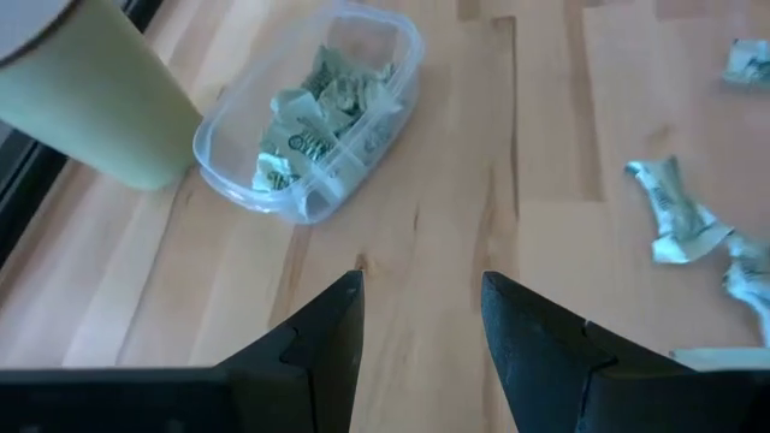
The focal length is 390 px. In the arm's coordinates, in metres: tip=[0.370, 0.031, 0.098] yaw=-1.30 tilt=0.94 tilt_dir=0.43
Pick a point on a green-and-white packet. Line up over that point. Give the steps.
Green-and-white packet: at (691, 230)
Where the gripper would land: (450, 362)
Gap right in the picture: about 0.115 m
Gap up in the picture: about 0.049 m
Picture right, in the arm's axes = (cos(yaw), sin(yaw)) = (cos(-1.30), sin(-1.30)) = (0.267, -0.964)
Picture up, in the arm's axes = (-sin(yaw), cos(yaw)) = (0.964, 0.267)
Move = gap right * picture right + gap up * picture up = 0.115 * (0.267, -0.964) + 0.049 * (0.964, 0.267) = (0.078, -0.098) m
Target = tip + move = (0.370, 0.031) + (0.078, -0.098) = (0.448, -0.067) m
Length of the move = sqrt(0.078^2 + (-0.098)^2) = 0.125 m
Lined up before moving (within 0.02 m)? 0.125 >= 0.02, so no
